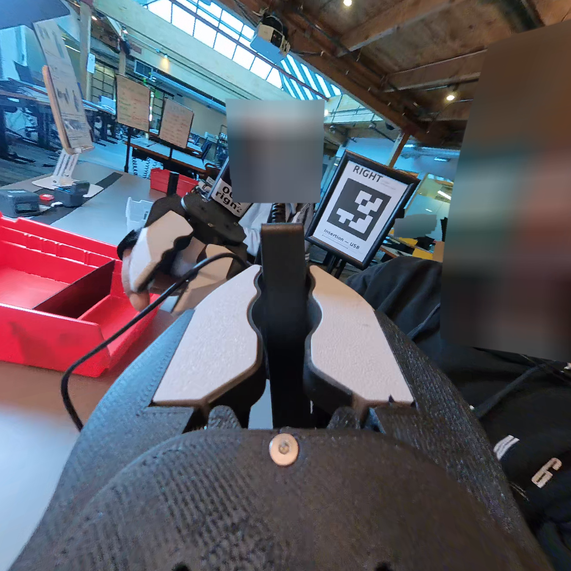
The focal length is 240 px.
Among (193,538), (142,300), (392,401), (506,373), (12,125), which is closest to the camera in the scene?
(193,538)

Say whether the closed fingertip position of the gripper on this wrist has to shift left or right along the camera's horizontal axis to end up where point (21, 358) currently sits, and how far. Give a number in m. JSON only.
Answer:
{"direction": "left", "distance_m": 0.331}

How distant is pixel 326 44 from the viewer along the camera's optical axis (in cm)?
434.8

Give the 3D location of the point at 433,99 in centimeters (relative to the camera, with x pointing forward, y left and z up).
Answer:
(480.7, -297.5, 373.3)

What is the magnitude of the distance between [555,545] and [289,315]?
0.344 m

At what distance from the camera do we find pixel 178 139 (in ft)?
7.273

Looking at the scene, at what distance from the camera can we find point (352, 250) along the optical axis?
0.818 meters

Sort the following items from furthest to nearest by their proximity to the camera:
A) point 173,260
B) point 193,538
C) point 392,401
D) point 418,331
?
point 418,331 > point 173,260 > point 392,401 > point 193,538

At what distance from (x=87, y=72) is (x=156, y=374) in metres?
7.552

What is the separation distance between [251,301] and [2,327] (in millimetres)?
356

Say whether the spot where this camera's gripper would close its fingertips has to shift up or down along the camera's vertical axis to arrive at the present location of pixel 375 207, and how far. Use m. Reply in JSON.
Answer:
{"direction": "up", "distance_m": 0.239}

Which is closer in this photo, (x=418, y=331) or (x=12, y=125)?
(x=418, y=331)

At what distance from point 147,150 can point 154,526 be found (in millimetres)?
2999

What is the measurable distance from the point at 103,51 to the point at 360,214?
7.294 meters

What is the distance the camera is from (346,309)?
0.095 metres

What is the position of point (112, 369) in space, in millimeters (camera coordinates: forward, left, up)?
(347, 250, -122)

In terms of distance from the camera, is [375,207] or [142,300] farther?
[375,207]

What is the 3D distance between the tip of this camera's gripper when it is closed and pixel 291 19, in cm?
586.4

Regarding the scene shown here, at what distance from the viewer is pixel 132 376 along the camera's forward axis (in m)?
0.068

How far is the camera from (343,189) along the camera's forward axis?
30.90 inches

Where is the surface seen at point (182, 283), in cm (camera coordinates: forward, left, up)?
(18.1, 7.8, 0.1)

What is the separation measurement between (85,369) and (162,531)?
373 millimetres

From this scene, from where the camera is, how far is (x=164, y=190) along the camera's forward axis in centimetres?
141.3

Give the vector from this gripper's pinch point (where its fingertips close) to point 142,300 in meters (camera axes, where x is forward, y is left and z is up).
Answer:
(0.027, 0.102, -0.020)

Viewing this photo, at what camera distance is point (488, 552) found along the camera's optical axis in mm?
38

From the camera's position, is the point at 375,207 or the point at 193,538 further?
the point at 375,207

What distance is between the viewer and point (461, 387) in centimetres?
31.0
